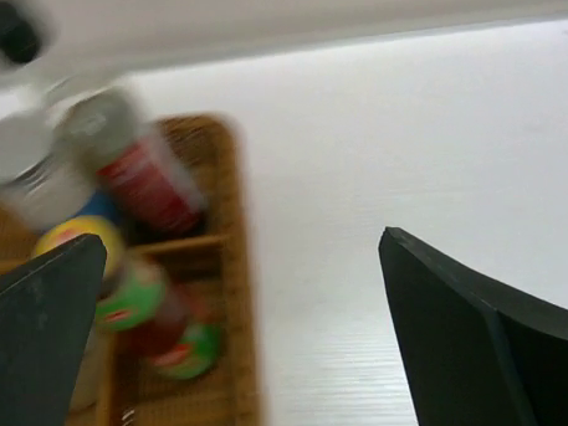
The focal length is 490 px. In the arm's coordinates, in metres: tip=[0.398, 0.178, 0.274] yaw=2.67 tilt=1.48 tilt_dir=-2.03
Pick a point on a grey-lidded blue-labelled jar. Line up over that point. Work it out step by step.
Grey-lidded blue-labelled jar: at (15, 162)
Spot straight below the gripper: (307, 400)
Offset right in the image ≈ -0.166 m
Offset up in the image ≈ 0.118 m
Image right, in the arm's axes = (cos(yaw), sin(yaw)) = (cos(2.67), sin(2.67)) = (-0.891, 0.454)
Image up, in the arm's axes = (-sin(yaw), cos(yaw)) = (-0.454, -0.891)
Move = offset right · image right + offset up · image up = -0.166 · (-0.891, 0.454) + 0.118 · (-0.454, -0.891) = (0.094, -0.181) m
Goal = tip + move = (0.398, 0.178) + (0.094, -0.181) = (0.492, -0.003) m
Length of the move = √(0.094² + (-0.181)²) = 0.204 m
Lined up before the move (within 0.02 m)? 0.204 ≥ 0.02, so no
